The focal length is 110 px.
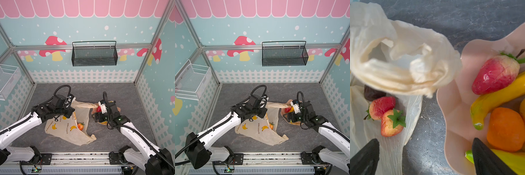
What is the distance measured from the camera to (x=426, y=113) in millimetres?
262

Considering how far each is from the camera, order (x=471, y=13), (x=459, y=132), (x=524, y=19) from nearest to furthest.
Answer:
(x=459, y=132), (x=524, y=19), (x=471, y=13)

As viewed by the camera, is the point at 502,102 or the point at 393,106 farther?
the point at 393,106

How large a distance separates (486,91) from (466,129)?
0.073 meters

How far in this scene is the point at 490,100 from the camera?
7.66 inches

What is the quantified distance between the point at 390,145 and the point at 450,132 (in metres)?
0.175

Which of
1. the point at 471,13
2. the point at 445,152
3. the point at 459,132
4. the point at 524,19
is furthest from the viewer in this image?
the point at 471,13

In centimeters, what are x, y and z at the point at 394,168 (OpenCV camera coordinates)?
(-10.3, 18.0, 24.7)

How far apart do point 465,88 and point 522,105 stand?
8.7 centimetres

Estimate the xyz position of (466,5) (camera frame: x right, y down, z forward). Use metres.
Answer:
(0.080, -0.218, 0.315)

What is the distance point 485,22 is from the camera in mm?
283

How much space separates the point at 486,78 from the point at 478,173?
5.11 inches

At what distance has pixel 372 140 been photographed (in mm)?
82

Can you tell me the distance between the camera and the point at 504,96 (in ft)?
0.634

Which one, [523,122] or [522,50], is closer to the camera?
[523,122]

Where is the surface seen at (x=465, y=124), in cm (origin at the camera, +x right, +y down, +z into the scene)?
(5.1, 6.4, 20.9)

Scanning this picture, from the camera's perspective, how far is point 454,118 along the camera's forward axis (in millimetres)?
203

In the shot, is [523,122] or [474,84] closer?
[523,122]

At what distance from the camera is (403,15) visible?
389 mm

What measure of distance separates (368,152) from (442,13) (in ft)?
1.215

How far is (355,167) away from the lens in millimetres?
57

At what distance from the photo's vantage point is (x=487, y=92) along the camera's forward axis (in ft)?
0.639

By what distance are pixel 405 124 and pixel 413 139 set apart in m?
0.039
